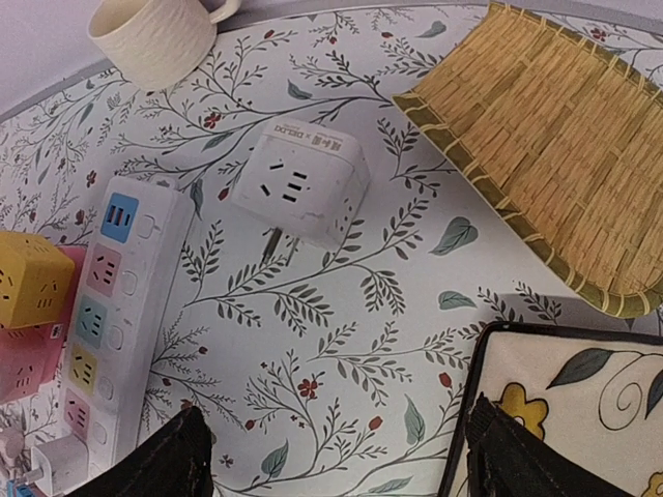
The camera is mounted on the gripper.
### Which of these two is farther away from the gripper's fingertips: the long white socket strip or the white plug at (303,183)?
the long white socket strip

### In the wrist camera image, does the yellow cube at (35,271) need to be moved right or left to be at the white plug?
right

